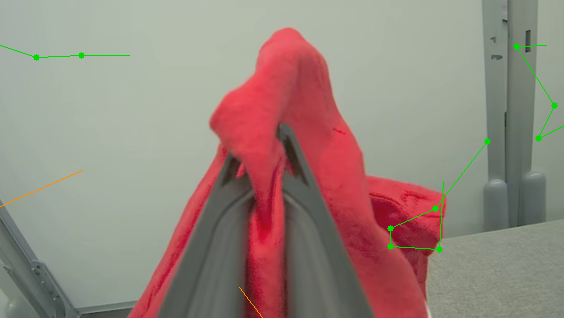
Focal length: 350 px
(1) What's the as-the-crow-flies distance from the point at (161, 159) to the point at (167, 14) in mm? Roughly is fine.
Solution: Around 266mm.
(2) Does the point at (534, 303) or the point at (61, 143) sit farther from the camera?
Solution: The point at (61, 143).
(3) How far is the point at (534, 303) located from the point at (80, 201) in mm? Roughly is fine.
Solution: Around 726mm.
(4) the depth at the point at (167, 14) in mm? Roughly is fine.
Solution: Around 505mm.
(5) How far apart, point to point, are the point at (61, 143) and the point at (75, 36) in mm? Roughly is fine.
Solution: Around 214mm.
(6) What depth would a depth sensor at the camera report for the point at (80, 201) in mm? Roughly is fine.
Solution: Around 687mm.
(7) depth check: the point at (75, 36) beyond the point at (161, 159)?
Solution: No.
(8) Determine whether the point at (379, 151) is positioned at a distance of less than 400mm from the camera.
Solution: No.
